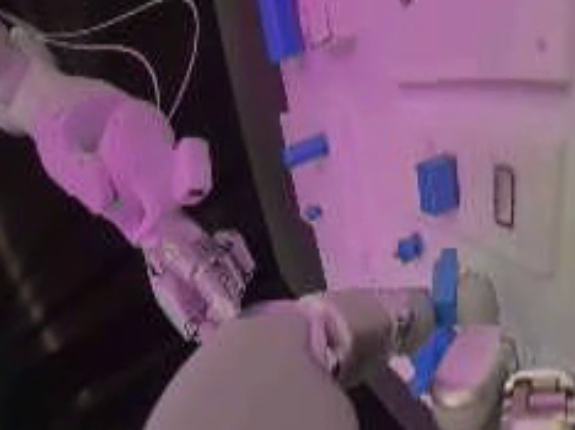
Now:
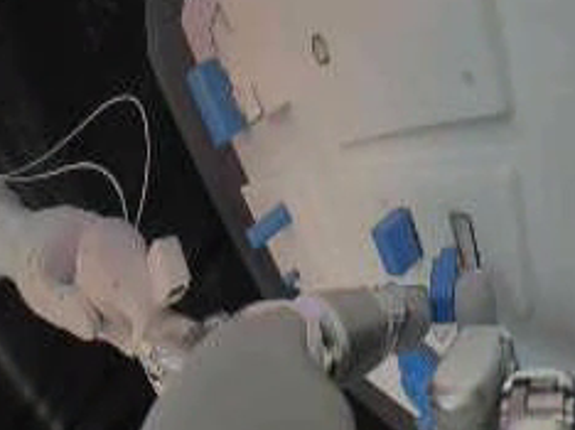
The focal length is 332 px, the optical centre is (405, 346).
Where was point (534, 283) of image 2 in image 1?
[558, 250]
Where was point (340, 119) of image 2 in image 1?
[408, 58]
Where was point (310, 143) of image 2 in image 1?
[369, 78]
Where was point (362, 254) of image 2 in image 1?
[398, 192]
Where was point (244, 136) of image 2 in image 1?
[300, 59]
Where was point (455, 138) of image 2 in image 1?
[514, 100]
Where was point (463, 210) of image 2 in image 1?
[508, 163]
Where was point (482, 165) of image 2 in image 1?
[534, 128]
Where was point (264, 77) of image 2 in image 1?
[340, 3]
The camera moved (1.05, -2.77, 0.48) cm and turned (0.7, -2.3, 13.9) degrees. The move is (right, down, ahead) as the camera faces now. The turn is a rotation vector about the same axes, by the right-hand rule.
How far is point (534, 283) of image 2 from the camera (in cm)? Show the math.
Same point in image 1: (558, 250)
Lens distortion: too large to triangulate
Depth: about 12.7 cm
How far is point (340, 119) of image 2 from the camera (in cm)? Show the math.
Same point in image 1: (408, 58)
Lens distortion: too large to triangulate
Depth: about 14.8 cm
